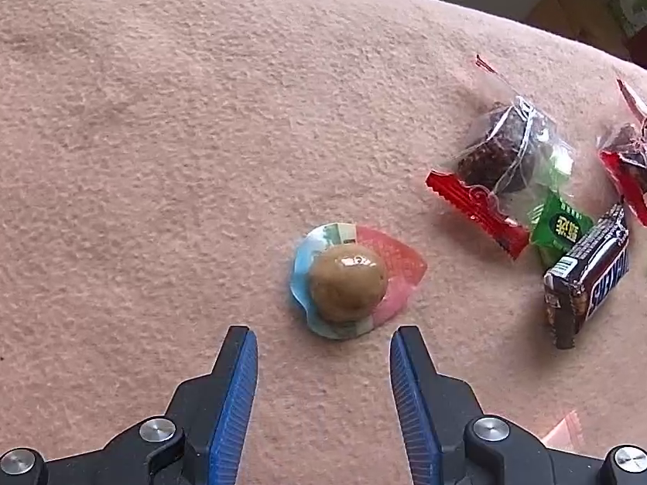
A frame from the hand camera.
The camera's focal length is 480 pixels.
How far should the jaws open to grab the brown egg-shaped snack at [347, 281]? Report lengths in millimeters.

Around 27 mm across.

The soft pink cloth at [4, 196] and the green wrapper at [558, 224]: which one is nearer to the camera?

The soft pink cloth.

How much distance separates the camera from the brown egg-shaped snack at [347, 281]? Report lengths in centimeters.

I'd estimate 15.5 cm.

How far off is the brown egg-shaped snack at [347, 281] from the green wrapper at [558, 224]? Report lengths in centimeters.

I get 10.8 cm.

